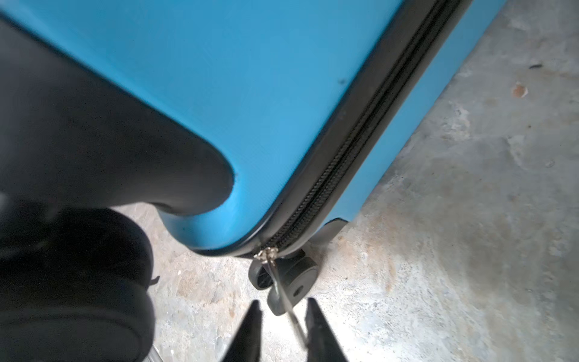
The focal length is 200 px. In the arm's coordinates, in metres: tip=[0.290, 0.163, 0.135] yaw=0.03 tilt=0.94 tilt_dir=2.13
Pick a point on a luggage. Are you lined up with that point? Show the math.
Luggage: at (240, 113)
Spot straight below the gripper: (351, 284)
Offset right in the image ~ 0.024 m (as if seen from straight overhead; perspective puts the point's pixel left of the landing spot)
Offset up in the image ~ 0.058 m
Image right, in the arm's axes = (cos(yaw), sin(yaw)) = (cos(0.03), sin(0.03)) = (1.000, 0.030)
Image up, in the arm's axes = (-sin(yaw), cos(yaw)) = (-0.030, 1.000)
Move = offset right * image right + offset up * image up = 0.024 * (1.000, 0.030) + 0.058 * (-0.030, 1.000) = (0.022, 0.059) m
Goal = tip + move = (0.290, 0.163) + (0.022, 0.059) = (0.312, 0.222) m
Distance to move = sqrt(0.022**2 + 0.059**2) = 0.063 m
Lined up (within 0.02 m)? 0.063 >= 0.02, so no
